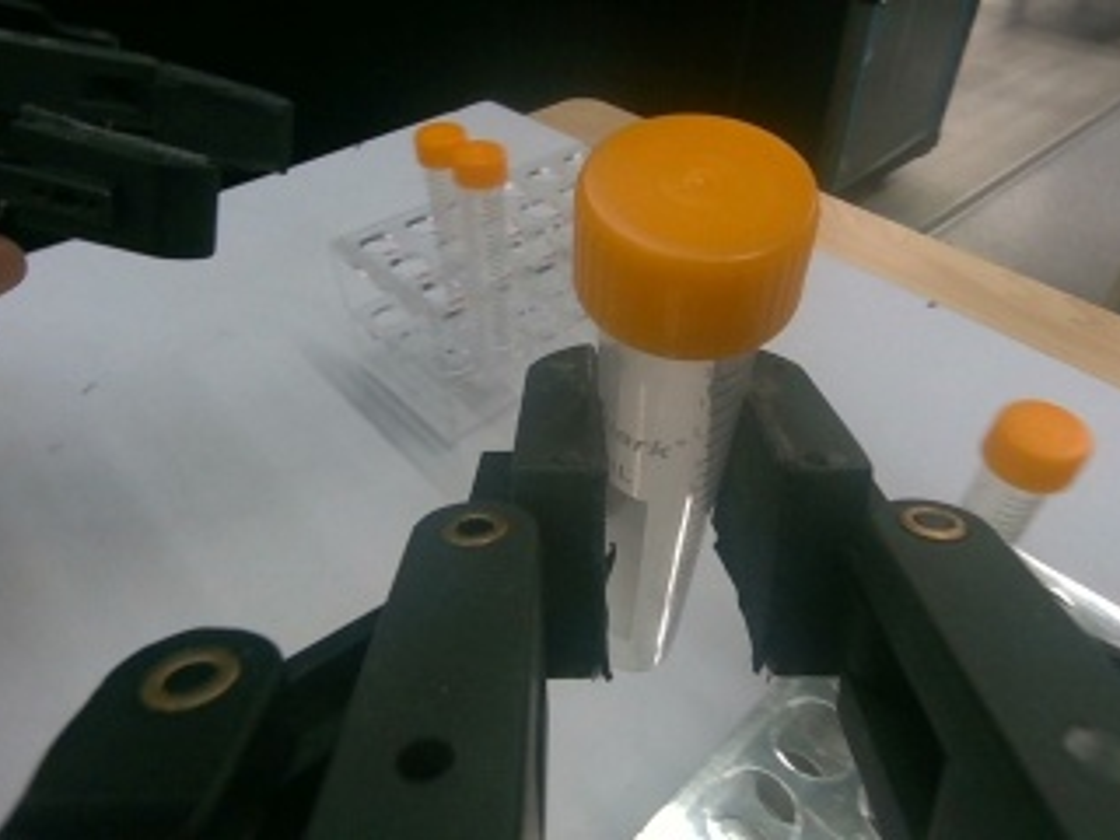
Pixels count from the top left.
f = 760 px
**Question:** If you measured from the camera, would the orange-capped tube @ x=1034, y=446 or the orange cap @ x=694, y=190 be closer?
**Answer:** the orange cap

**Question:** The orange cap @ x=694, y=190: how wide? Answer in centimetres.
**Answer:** 2.1 centimetres

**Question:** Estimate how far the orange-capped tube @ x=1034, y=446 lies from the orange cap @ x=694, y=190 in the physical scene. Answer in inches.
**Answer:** 5.5 inches

